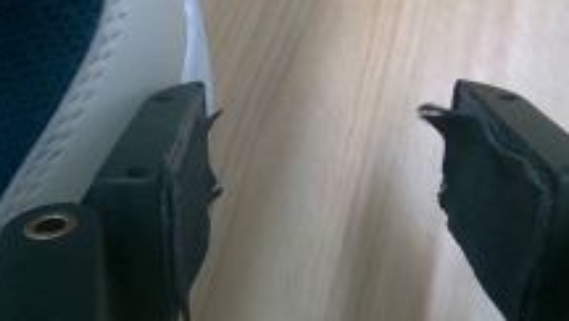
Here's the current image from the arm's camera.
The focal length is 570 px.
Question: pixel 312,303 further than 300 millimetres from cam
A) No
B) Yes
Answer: A)

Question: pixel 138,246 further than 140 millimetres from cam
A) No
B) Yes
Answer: A)

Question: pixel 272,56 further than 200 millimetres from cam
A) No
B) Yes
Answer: A)

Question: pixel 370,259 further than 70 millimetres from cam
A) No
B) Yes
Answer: B)

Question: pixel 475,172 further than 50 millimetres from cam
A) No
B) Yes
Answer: B)

